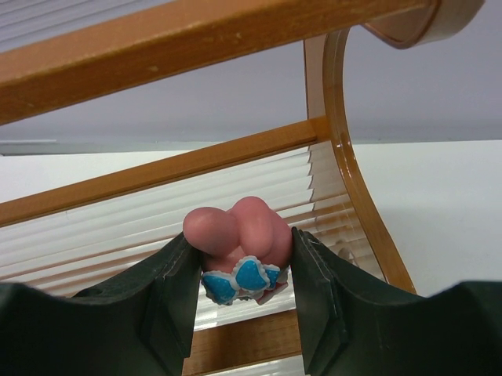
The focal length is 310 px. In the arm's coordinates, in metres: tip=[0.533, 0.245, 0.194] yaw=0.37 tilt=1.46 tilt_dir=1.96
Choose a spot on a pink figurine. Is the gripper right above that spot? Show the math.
Pink figurine: pixel (245, 240)
Spot straight below the gripper: (243, 225)
Error right in the picture: about 0.006 m
Error up in the picture: about -0.020 m
Picture right, in the arm's axes = (cos(yaw), sin(yaw)) = (cos(0.37), sin(0.37)) = (0.932, 0.362)
Picture up, in the arm's axes = (-sin(yaw), cos(yaw)) = (-0.362, 0.932)
Move = error right * picture right + error up * picture up = 0.006 * (0.932, 0.362) + (-0.020) * (-0.362, 0.932) = (0.013, -0.016) m
Goal = tip + move = (0.533, 0.245) + (0.013, -0.016) = (0.546, 0.229) m
Length of the move = sqrt(0.013^2 + (-0.016)^2) = 0.021 m
Lined up (within 0.02 m)? 0.021 >= 0.02, so no
